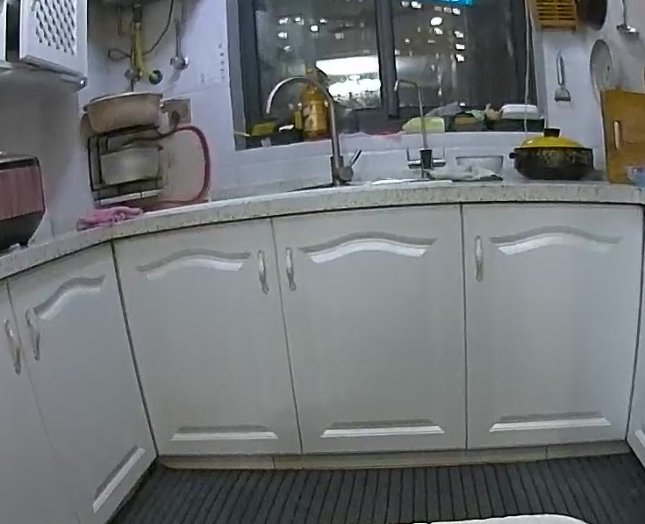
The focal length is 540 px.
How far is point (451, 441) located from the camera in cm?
135.9

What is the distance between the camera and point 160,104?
1.795m

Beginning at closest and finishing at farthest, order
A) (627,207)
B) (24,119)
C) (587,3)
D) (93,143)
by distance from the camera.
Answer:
(627,207), (587,3), (24,119), (93,143)

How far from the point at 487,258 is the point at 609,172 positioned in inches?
18.90

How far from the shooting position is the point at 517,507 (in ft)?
3.747

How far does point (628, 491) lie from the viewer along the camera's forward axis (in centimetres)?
109.7

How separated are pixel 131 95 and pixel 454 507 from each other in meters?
1.576

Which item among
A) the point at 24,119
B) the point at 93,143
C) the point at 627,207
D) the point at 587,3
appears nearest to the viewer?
the point at 627,207

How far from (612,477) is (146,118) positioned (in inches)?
70.90

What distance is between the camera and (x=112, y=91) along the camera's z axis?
6.084 feet

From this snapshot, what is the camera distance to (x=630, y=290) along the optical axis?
120.8 cm

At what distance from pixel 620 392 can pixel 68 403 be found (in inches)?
54.90

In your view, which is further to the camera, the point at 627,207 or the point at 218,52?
the point at 218,52

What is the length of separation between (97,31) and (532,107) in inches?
60.83

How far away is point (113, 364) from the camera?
1348 mm

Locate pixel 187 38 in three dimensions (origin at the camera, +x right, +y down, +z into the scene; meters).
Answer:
(-0.492, -0.829, 1.815)

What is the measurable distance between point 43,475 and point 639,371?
1.446m

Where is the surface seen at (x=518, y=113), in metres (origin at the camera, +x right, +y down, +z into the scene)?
(0.633, -0.525, 1.705)

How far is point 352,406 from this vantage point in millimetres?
1391

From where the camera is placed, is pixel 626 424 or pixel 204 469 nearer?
pixel 626 424

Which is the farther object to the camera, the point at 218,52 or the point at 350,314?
the point at 218,52

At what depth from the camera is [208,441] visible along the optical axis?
4.818 feet

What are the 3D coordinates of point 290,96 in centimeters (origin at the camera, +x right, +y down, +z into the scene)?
(-12.0, -60.0, 188.9)
